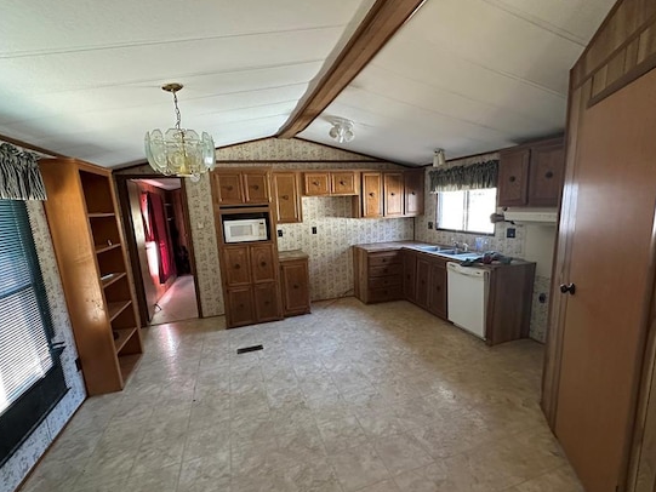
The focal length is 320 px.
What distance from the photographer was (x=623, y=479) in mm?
1229

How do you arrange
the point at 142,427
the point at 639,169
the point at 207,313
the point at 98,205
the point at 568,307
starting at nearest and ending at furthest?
1. the point at 639,169
2. the point at 568,307
3. the point at 142,427
4. the point at 98,205
5. the point at 207,313

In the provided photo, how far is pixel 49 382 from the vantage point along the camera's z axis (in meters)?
2.23

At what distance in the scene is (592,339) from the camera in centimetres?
157

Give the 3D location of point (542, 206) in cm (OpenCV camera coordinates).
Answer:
(192, -34, 280)

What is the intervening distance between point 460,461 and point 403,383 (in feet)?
2.77

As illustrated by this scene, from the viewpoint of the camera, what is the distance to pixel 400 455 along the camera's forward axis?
188 cm

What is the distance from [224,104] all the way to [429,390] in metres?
2.85

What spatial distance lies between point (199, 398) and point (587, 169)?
3119 millimetres

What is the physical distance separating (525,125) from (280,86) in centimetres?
211

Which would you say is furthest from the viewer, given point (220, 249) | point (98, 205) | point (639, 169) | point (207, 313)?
point (207, 313)

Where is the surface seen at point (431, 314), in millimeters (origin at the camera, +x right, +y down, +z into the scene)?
(1391, 937, 4181)

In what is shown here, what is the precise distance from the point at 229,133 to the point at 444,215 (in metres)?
3.14

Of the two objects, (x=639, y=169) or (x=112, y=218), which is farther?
(x=112, y=218)

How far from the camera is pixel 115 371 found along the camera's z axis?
2741 mm

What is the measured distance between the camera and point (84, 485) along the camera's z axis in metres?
1.80

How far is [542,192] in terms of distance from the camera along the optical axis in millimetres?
2796

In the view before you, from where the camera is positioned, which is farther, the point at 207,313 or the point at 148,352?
the point at 207,313

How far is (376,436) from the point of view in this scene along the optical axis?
2.04 m

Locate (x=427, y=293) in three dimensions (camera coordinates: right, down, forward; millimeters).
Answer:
(1348, 663, 4217)

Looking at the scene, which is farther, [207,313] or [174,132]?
[207,313]

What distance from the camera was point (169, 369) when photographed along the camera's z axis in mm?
3128

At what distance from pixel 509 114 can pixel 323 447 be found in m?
2.89
